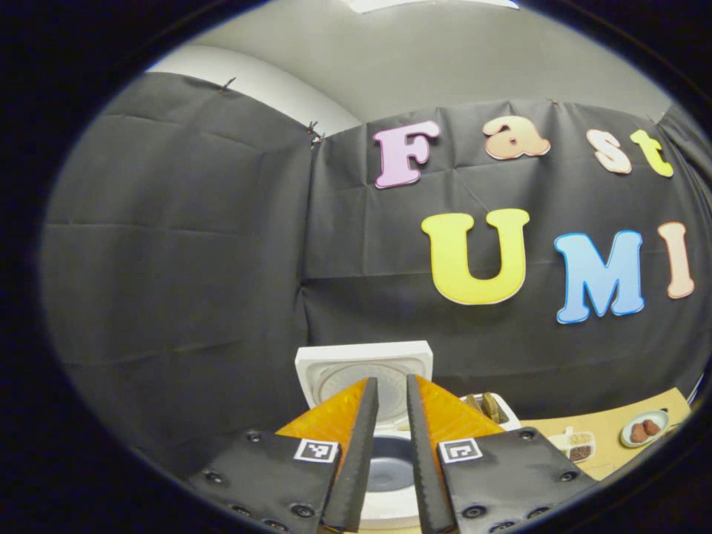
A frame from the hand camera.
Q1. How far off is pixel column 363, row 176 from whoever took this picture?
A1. 100.3cm

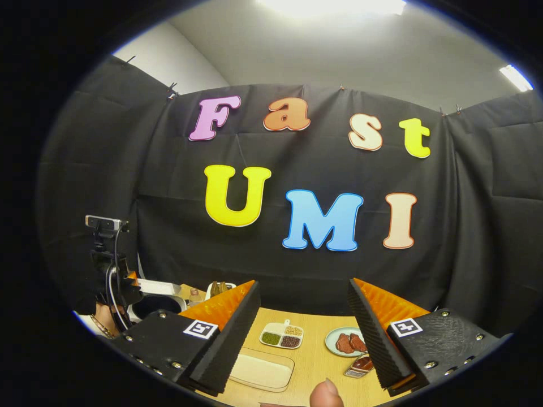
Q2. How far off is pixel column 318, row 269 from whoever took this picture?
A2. 79.1cm

